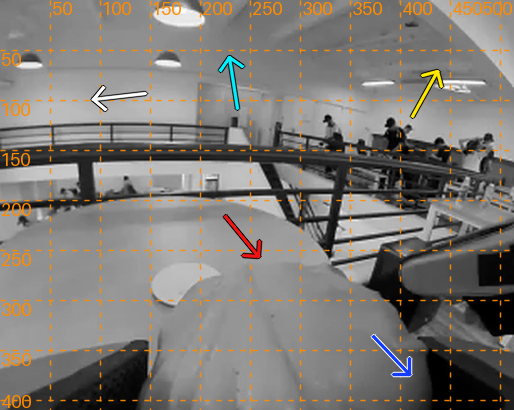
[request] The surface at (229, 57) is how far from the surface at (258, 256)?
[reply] around 6.87 m
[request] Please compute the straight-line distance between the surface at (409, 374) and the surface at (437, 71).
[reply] around 7.19 m
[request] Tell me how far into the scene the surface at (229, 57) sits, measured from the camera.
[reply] around 6.20 m
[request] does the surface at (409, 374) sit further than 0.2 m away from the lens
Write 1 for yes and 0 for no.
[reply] 0
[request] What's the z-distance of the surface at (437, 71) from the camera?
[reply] around 4.82 m
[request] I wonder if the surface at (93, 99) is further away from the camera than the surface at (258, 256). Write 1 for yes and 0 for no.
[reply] 1
